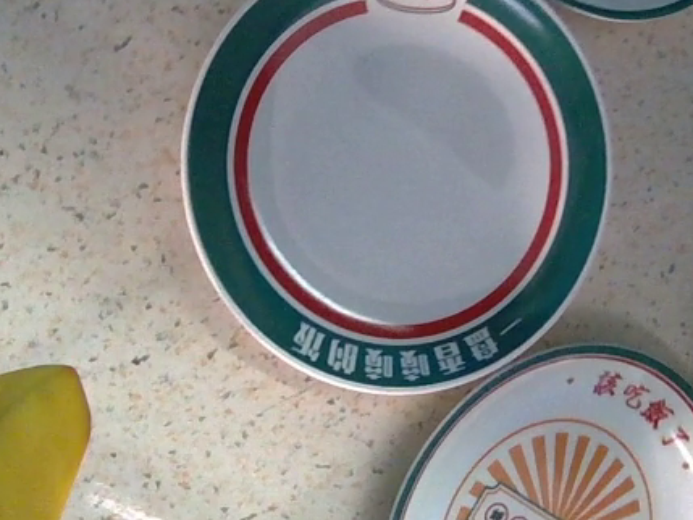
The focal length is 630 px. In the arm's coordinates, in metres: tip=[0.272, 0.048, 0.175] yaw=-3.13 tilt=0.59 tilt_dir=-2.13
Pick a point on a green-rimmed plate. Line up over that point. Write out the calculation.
Green-rimmed plate: pixel (396, 167)
Going straight down, the gripper lands at: (261, 270)
Offset right in the image ~ 0.057 m
Offset up in the image ~ 0.040 m
Image right, in the arm's axes = (cos(yaw), sin(yaw)) = (cos(-3.13), sin(-3.13)) = (-1.000, -0.012)
Image up, in the arm's axes = (-sin(yaw), cos(yaw)) = (0.012, -1.000)
Move = offset right * image right + offset up * image up = 0.057 * (-1.000, -0.012) + 0.040 * (0.012, -1.000) = (-0.057, -0.041) m
Target = tip + move = (0.272, 0.048) + (-0.057, -0.041) = (0.215, 0.007) m
Length of the move = sqrt((-0.057)**2 + (-0.041)**2) = 0.070 m
Already lined up (within 0.02 m)? 0.070 >= 0.02, so no
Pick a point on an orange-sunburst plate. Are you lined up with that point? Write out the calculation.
Orange-sunburst plate: pixel (566, 483)
Going straight down, the gripper lands at: (261, 270)
Offset right in the image ~ 0.141 m
Offset up in the image ~ -0.107 m
Image right, in the arm's axes = (cos(yaw), sin(yaw)) = (cos(-3.13), sin(-3.13)) = (-1.000, -0.012)
Image up, in the arm's axes = (-sin(yaw), cos(yaw)) = (0.012, -1.000)
Move = offset right * image right + offset up * image up = 0.141 * (-1.000, -0.012) + (-0.107) * (0.012, -1.000) = (-0.142, 0.105) m
Target = tip + move = (0.272, 0.048) + (-0.142, 0.105) = (0.130, 0.153) m
Length of the move = sqrt((-0.142)**2 + 0.105**2) = 0.177 m
Lined up (within 0.02 m)? 0.177 >= 0.02, so no
